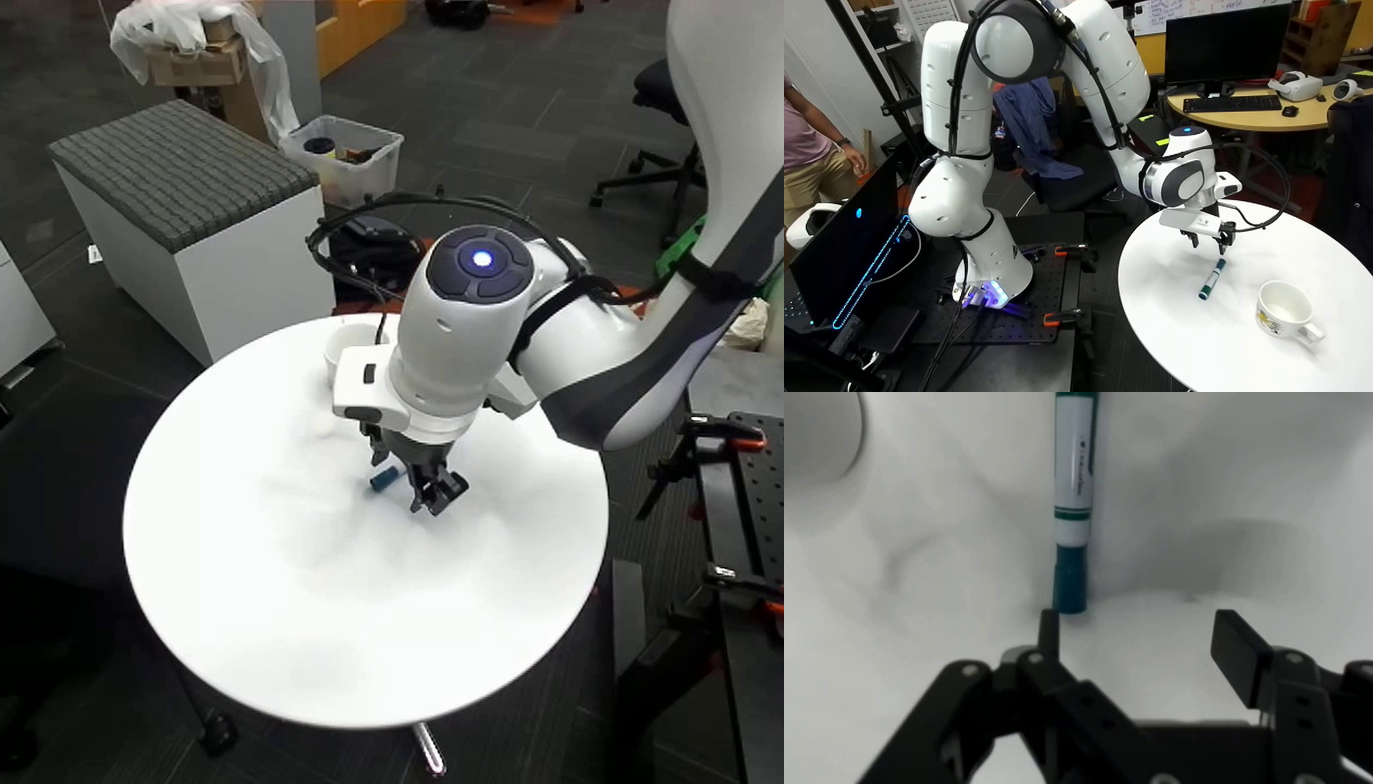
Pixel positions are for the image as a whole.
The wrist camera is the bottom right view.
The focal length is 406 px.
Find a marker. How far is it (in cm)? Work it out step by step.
Location: (1074, 469)
Opposite edges: (1054, 499), (1093, 500)
Span in pixels = sqrt((1093 - 1054)^2 + (500 - 499)^2) = 39 px
Real span: about 1.7 cm
Depth = focal length * real span / span in pixels = 406 * 1.7 / 39 = 17.7 cm
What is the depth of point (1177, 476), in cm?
17.7
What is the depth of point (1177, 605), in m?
0.198
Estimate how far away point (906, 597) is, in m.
0.232
